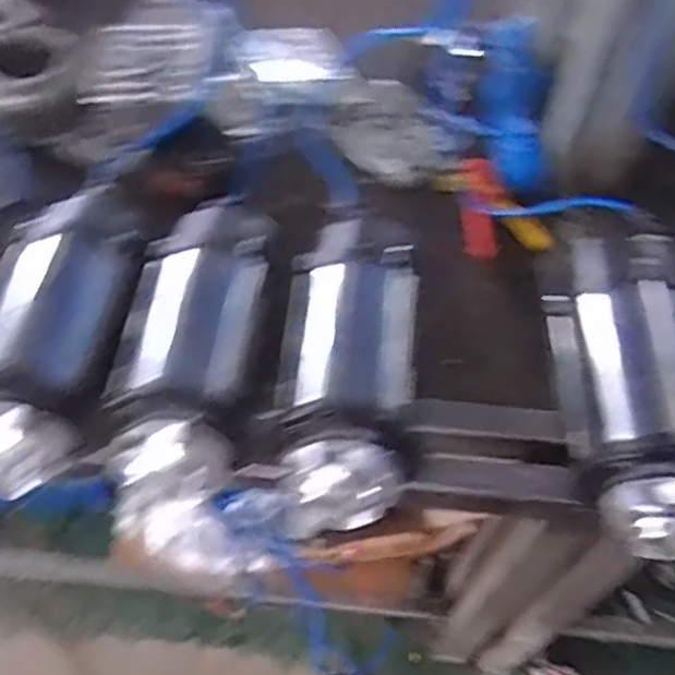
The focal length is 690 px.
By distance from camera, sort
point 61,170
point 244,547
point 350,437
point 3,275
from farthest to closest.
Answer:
point 244,547 → point 61,170 → point 3,275 → point 350,437

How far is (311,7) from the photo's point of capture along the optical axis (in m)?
1.57

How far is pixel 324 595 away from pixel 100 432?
0.70 metres

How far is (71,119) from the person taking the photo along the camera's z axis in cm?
95.1

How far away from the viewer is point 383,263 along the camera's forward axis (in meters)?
0.68

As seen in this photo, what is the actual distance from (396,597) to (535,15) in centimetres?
98.1

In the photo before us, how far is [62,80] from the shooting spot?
93.4 cm

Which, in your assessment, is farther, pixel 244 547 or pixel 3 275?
pixel 244 547

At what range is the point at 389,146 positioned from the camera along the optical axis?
96.2 centimetres

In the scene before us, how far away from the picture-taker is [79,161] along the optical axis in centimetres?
96.8

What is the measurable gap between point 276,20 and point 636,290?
4.274 ft

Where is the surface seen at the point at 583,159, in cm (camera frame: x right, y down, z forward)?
(30.6, -22.2, 86.7)

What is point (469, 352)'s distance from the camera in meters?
0.79

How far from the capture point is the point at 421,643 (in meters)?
1.36

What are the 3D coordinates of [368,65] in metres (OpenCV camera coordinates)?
(0.045, -0.400, 1.012)

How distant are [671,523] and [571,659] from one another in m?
0.91

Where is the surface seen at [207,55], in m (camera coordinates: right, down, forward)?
(-0.194, -0.422, 1.018)

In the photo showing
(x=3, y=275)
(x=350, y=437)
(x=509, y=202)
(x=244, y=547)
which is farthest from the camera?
(x=244, y=547)

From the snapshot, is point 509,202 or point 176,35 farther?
point 176,35

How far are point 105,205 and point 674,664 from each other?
4.244ft

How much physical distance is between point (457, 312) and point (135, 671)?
36.12 inches

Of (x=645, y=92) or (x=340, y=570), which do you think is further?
(x=340, y=570)

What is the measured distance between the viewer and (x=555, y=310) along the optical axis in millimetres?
718
